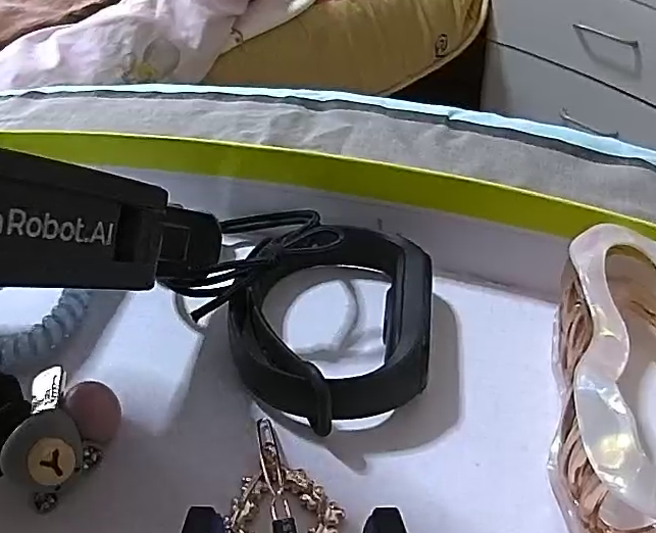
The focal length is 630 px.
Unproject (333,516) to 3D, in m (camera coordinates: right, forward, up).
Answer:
(0.001, 0.124, -0.052)

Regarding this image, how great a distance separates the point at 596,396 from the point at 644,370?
0.208 feet

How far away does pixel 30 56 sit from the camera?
490mm

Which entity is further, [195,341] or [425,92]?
[425,92]

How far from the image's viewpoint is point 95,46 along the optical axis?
1.689 ft

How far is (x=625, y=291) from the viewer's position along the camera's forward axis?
16.1 centimetres

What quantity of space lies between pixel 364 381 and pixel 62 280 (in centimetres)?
7.4

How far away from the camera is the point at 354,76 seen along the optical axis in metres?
0.805

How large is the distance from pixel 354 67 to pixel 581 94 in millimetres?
346

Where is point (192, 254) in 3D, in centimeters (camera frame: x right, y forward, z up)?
(-3.4, 15.9, 0.3)

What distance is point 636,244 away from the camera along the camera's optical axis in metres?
0.155

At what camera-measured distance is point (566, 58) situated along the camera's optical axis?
852 millimetres

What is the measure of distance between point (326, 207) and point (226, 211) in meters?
0.034

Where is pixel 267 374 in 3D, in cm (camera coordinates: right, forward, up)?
(-1.4, 14.5, -2.5)

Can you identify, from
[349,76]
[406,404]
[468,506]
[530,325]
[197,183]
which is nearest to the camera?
[468,506]

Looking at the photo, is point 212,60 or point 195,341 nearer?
point 195,341

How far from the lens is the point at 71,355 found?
0.167 m

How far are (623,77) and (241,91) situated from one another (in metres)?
0.717

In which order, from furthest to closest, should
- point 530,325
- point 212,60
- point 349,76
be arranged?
point 349,76, point 212,60, point 530,325

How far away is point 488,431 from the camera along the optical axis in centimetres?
14.9

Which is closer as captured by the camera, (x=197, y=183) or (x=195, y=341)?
(x=195, y=341)

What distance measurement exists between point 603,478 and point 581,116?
0.896 metres

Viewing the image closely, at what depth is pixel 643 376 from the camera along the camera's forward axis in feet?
0.530
